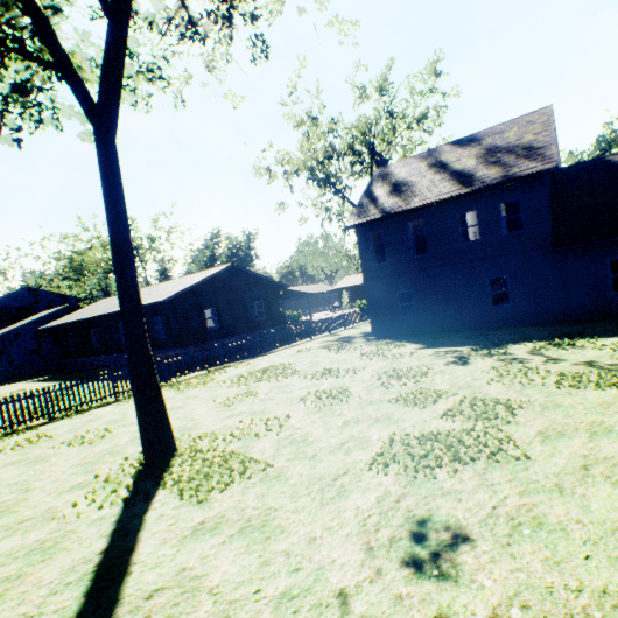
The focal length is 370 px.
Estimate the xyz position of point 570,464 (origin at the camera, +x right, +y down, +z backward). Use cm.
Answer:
(373, 221, -497)

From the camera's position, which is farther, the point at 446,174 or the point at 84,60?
the point at 446,174

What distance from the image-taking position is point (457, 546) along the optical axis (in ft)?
12.7

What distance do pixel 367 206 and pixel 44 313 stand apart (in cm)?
3935

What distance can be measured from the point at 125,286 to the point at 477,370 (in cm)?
962

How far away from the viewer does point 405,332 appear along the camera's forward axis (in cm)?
2159

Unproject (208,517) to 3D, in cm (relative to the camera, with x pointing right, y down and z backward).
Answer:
(-147, 309, -552)

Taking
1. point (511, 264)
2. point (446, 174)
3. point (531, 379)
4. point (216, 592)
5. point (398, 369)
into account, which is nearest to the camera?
point (216, 592)

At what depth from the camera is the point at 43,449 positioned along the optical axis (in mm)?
10957

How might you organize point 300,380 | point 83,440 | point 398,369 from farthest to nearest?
point 300,380
point 398,369
point 83,440

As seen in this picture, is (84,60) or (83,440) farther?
(83,440)

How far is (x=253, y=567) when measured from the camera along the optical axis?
4225mm

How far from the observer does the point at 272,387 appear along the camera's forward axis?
44.7 feet

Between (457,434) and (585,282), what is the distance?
14.1 meters

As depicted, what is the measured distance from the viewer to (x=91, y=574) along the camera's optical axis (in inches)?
186

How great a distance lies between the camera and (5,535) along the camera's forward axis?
6.20 m

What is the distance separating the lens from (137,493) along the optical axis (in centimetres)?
671

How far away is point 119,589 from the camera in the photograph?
4330 mm

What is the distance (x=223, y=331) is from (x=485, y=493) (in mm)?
25806

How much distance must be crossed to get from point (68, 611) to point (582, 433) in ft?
24.4

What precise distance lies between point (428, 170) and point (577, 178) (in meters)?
7.84

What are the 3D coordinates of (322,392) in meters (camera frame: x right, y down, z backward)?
(0.46, 2.63, -11.62)

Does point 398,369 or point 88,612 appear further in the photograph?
point 398,369
